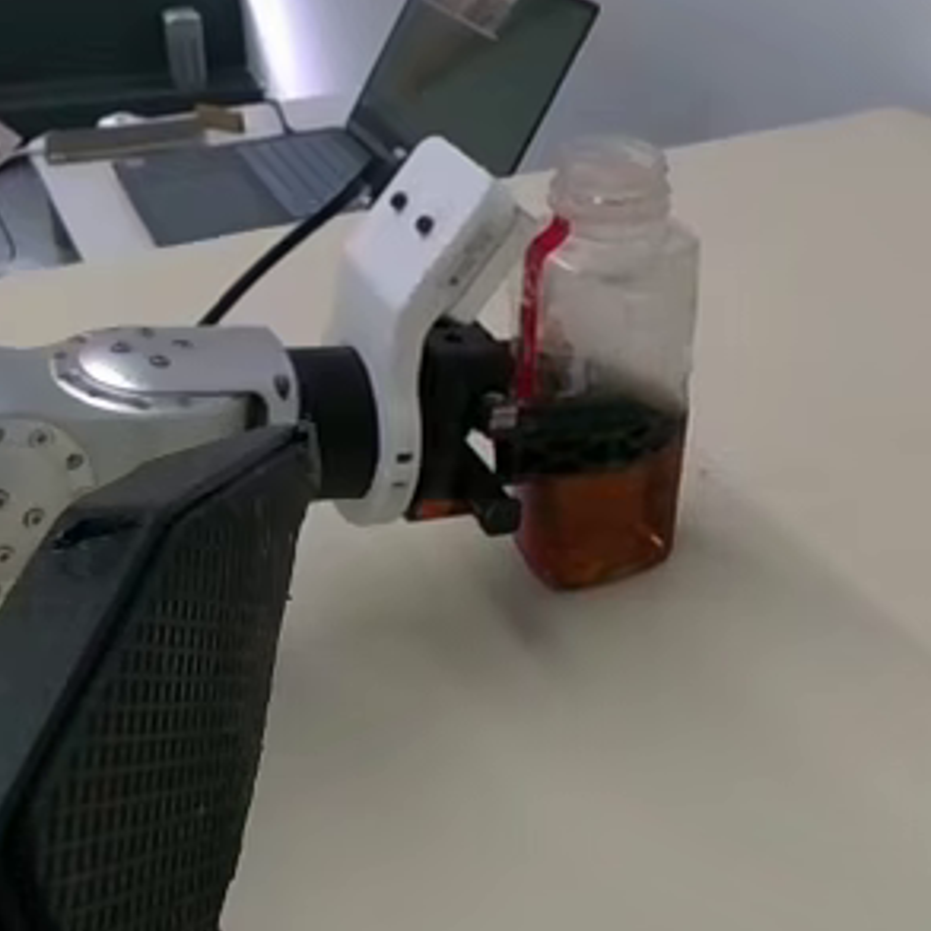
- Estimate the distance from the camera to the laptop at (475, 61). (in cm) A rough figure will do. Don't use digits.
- ninety-six centimetres
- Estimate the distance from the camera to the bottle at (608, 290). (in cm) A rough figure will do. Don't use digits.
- thirty-nine centimetres
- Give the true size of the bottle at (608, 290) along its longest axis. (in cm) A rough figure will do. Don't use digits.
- fifteen centimetres
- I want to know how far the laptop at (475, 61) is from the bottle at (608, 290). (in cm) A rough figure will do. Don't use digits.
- sixty-one centimetres
